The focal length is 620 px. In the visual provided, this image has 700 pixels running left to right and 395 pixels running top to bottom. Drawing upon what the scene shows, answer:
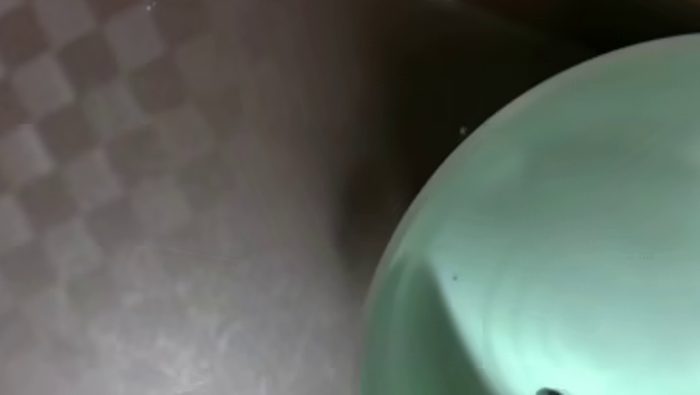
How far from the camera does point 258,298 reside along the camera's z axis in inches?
6.10

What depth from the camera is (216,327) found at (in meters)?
0.156

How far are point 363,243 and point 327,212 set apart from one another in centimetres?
1.2

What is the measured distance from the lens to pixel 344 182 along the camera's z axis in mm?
152

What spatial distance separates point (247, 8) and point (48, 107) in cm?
5.4

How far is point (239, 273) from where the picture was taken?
15.5 cm

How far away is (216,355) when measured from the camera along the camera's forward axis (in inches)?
6.16

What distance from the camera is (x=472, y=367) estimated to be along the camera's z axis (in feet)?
0.469

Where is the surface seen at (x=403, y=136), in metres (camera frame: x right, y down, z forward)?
(0.013, -0.015, 0.151)

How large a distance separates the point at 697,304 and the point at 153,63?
0.141 metres

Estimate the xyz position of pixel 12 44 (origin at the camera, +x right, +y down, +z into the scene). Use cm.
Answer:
(-8.2, -3.7, 15.1)

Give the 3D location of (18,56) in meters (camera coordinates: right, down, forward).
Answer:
(-0.081, -0.034, 0.151)

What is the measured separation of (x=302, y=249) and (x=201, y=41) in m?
0.056

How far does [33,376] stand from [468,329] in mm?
111

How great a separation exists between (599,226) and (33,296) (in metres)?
0.140

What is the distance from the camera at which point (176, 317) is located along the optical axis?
156 mm

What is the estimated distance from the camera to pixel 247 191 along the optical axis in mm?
153

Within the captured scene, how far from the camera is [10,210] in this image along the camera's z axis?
0.507 ft
